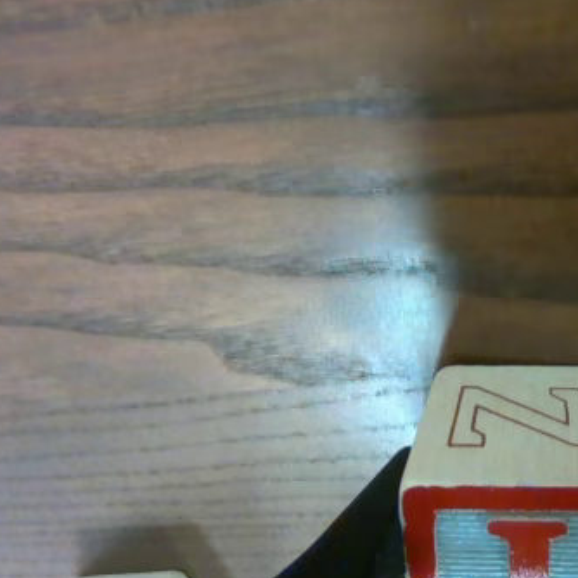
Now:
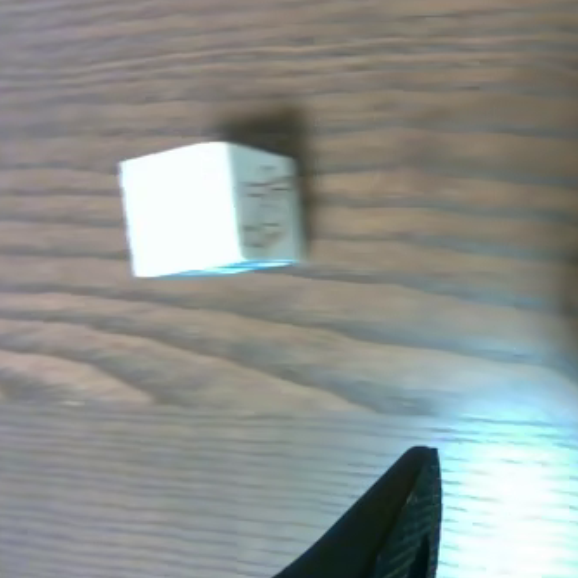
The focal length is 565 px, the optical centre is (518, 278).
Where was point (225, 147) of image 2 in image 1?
out of view
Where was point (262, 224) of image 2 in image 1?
out of view
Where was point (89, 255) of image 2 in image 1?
out of view
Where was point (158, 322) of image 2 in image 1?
out of view
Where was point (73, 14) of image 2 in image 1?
out of view
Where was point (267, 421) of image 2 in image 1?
out of view
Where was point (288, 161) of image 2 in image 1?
out of view
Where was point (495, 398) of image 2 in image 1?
out of view
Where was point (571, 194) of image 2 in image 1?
out of view
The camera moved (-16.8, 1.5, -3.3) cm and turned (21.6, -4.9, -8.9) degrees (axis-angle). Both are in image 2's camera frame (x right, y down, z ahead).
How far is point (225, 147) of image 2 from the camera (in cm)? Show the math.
In image 1: out of view, so can't triangulate
Depth ≈ 13.5 cm
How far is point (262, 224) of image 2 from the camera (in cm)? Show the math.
In image 1: out of view, so can't triangulate
Depth ≈ 14.4 cm
